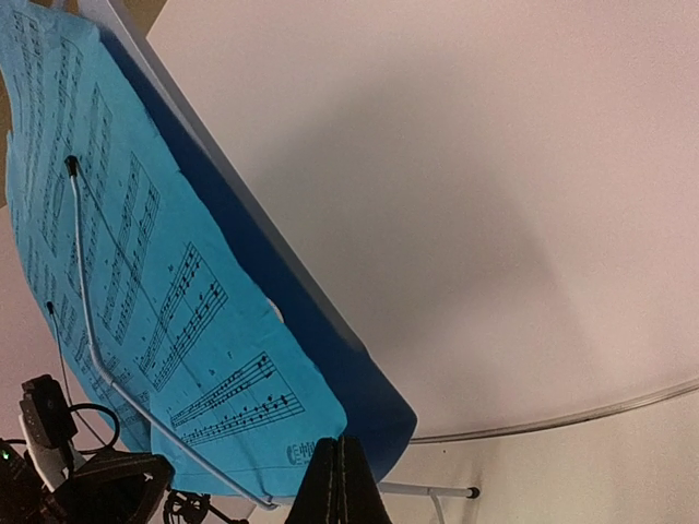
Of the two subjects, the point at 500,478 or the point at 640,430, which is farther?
the point at 500,478

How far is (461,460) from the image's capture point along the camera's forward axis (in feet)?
1.95

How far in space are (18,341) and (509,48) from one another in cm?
96.6

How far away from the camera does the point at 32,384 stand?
203 mm

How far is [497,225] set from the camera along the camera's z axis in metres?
0.42

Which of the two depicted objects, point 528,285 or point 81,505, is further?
point 528,285

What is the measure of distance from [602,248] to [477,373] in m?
0.28

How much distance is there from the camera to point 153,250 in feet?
0.45

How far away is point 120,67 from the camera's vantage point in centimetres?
11.2

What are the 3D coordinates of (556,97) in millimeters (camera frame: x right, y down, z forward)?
(219, -169, 316)

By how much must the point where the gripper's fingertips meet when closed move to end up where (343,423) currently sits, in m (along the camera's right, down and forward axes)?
(0.001, -0.002, 0.017)

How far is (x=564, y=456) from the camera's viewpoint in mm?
457

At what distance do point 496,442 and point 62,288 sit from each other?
26.35 inches

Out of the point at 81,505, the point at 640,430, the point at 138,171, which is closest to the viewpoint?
the point at 138,171

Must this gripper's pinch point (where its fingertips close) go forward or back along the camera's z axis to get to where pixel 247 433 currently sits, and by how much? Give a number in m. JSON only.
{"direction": "forward", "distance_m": 0.051}

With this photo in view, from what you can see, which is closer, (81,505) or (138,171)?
(138,171)

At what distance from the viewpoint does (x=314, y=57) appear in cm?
40.4

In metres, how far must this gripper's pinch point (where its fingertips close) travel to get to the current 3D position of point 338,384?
0.02

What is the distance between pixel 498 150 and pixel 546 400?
1.353ft

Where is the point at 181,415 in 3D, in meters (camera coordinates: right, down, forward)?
(-0.086, 0.082, 0.178)

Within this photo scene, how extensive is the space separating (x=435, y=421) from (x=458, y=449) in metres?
0.07

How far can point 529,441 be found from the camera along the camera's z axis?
1.739 ft

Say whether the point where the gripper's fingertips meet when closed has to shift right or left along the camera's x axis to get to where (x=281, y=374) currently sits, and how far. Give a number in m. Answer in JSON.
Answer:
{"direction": "left", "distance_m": 0.020}

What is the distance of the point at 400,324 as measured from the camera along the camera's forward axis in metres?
0.57

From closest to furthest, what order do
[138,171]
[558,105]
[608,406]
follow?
[138,171] < [558,105] < [608,406]

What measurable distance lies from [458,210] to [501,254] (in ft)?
0.26

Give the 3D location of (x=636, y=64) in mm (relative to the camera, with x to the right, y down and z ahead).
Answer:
(291, -196, 256)
